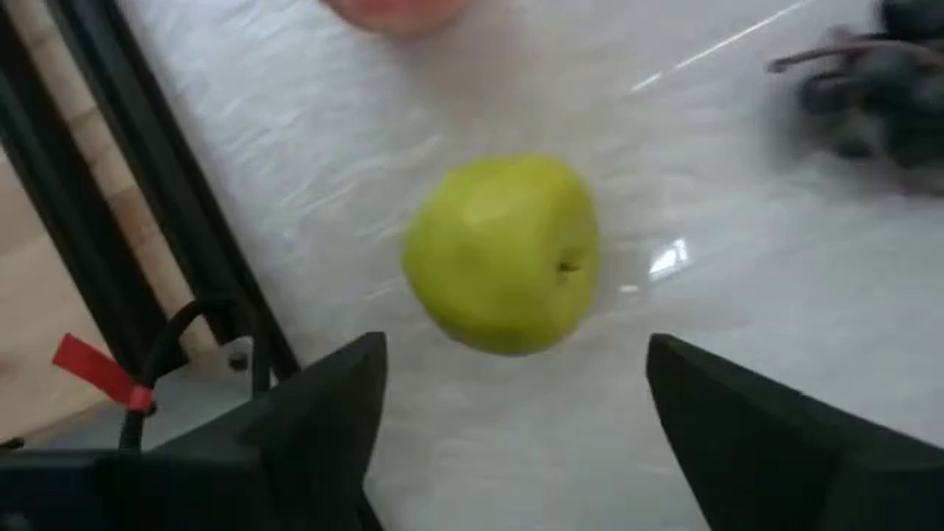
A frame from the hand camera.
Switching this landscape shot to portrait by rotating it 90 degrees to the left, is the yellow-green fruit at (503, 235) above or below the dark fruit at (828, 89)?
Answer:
below
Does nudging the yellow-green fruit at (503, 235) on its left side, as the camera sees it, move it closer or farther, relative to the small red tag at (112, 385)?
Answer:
farther
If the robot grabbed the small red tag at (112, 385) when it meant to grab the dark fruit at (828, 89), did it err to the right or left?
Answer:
left
